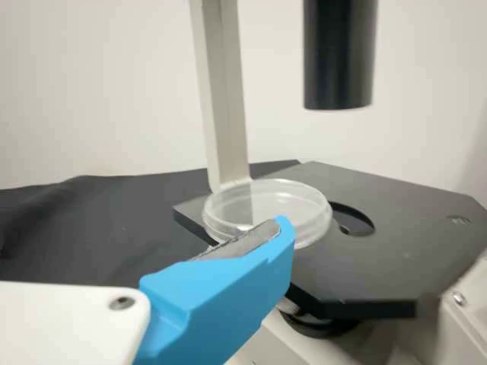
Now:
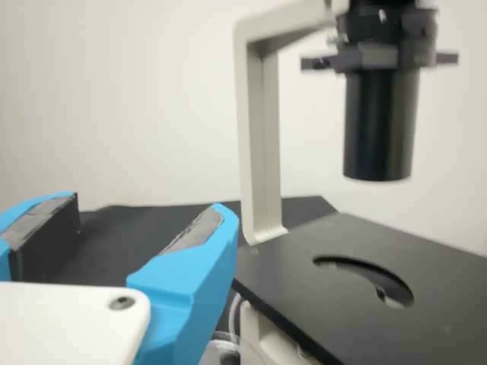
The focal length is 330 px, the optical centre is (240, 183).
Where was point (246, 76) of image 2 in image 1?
[202, 12]
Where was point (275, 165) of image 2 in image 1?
[239, 113]
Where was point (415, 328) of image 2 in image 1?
[373, 254]
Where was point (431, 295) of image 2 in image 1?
[391, 225]
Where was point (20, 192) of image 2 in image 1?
out of view
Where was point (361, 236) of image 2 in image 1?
[327, 179]
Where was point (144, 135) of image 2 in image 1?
[109, 100]
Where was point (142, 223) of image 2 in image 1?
[111, 190]
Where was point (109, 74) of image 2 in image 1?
[65, 33]
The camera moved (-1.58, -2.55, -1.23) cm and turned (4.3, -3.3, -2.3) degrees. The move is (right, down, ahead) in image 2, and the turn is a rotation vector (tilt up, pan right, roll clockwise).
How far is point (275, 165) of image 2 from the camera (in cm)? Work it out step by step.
Same point in image 1: (239, 113)
Lens distortion: small
Corrected for the turn = (239, 113) rotated by (-4.3, 3.3, 2.3) degrees = (260, 139)
Disparity in y = 139 − 165 = -26 px
Pixels from centre = 139 − 183 = -44 px
Depth = (focal length × move down − pixels from centre × move ahead) ÷ disparity = (330 × (-2.55) − (-44) × (-1.23)) ÷ (-26) = (-841.5 − 54.12) ÷ (-26) = -895.62 ÷ (-26) = 34.4 cm
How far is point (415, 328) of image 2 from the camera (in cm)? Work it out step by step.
Same point in image 1: (373, 254)
Lens distortion: small
Corrected for the turn = (373, 254) rotated by (-4.3, 3.3, 2.3) degrees = (395, 289)
Disparity in y = 289 − 328 = -39 px
Pixels from centre = 289 − 183 = 106 px
Depth = (focal length × move down − pixels from centre × move ahead) ÷ disparity = (330 × (-2.55) − 106 × (-1.23)) ÷ (-39) = (-841.5 − (-130.38)) ÷ (-39) = -711.12 ÷ (-39) = 18.2 cm
